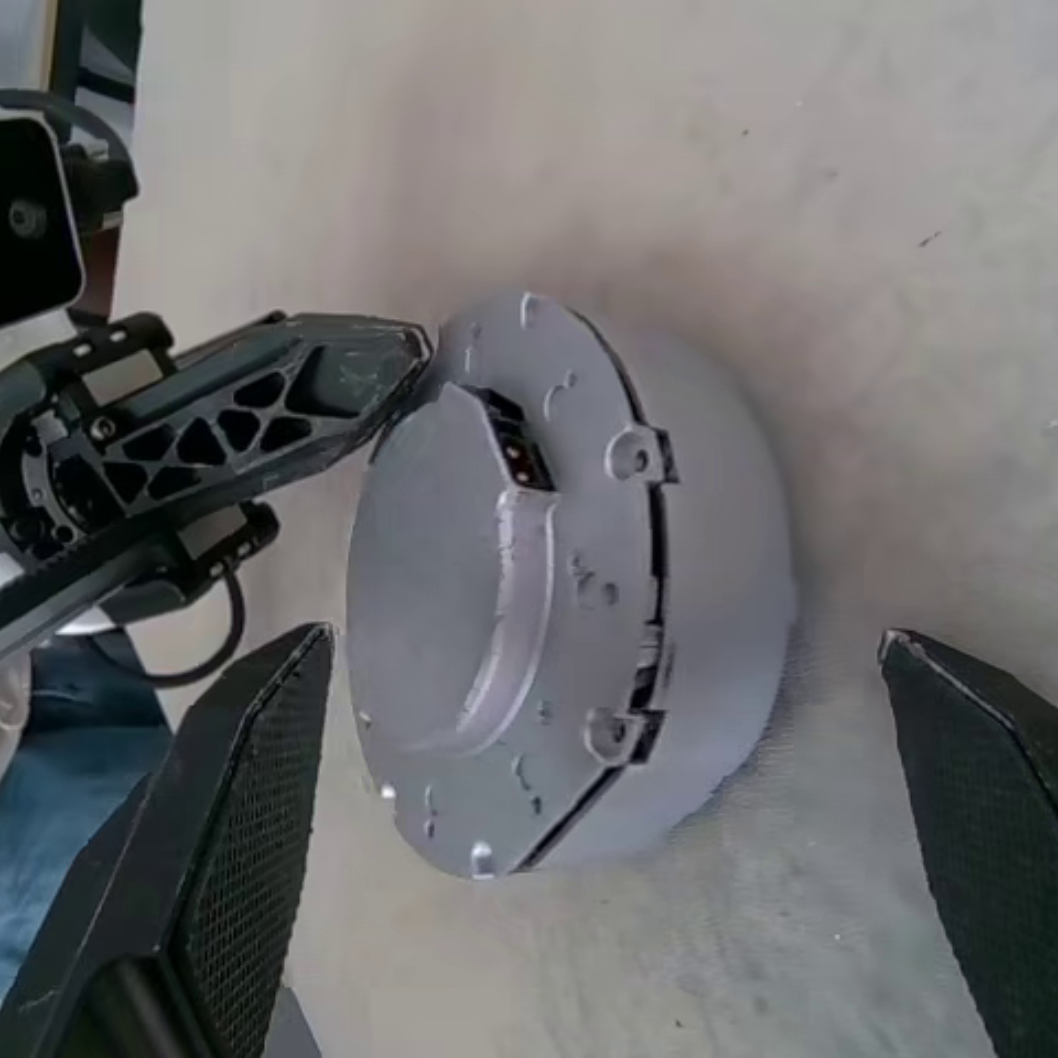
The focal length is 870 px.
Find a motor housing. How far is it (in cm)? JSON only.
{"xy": [708, 640], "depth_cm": 10.7}
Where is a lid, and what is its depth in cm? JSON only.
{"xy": [534, 574], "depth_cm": 11.6}
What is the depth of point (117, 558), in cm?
16.0
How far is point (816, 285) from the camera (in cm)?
12.3
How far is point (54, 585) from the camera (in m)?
0.152
